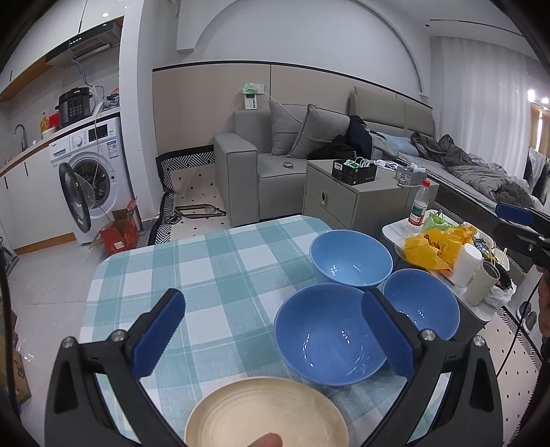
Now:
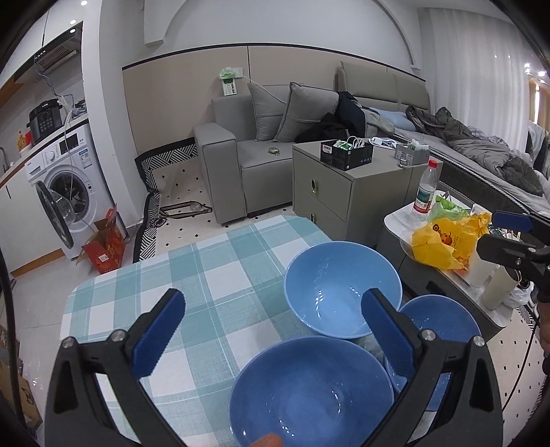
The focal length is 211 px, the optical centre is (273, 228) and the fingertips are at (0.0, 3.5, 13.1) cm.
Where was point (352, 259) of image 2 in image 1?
[357, 244]
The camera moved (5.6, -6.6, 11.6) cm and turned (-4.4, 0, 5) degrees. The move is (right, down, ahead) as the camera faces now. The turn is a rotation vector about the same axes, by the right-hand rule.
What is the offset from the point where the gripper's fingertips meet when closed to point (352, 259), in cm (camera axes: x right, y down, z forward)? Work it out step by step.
Match in image 1: (357, 244)
Lens distortion: small
With the camera's turn undone = (357, 244) rotated by (4.4, 0, -5) degrees = (357, 220)
Shift in y = 220 - 259 = -39 px
Pixels from centre = 220 - 228 = -8 px
Depth = (focal length * move down - pixels from centre * move ahead) / shift = (211 * (-6.6) - (-8) * 11.6) / (-39) = (-1392.6 - (-92.8)) / (-39) = -1299.8 / (-39) = 33.3 cm
Right of the camera ~ 13.2 cm
Down from the camera ~ 5.1 cm
Offset = (right, down, depth) - fingertips = (13.2, 5.1, 33.3) - (0.0, 3.5, 13.1) = (13.2, 1.6, 20.2) cm
Would closing now pinch that exact spot? no
